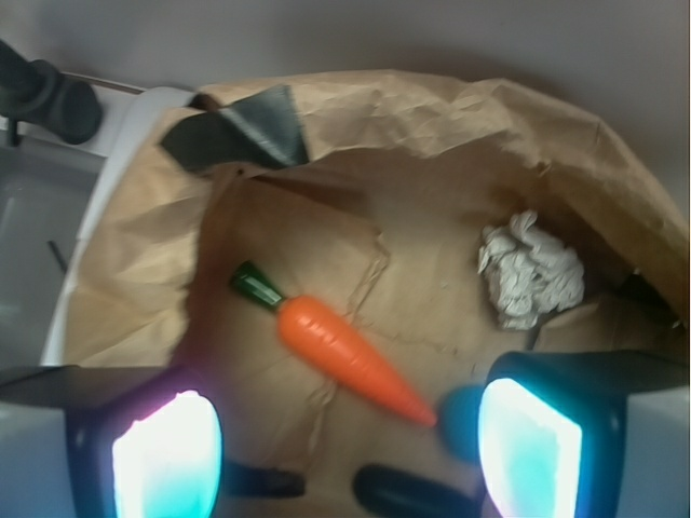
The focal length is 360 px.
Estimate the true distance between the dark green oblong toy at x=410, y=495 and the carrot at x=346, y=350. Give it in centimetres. 8.3
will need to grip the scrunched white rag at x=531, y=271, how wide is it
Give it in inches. 1.7
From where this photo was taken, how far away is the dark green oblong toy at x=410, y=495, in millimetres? 177
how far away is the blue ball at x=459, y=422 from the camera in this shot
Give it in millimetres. 182
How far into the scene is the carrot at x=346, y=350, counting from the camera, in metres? 0.178
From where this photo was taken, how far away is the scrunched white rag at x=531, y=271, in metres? 0.164
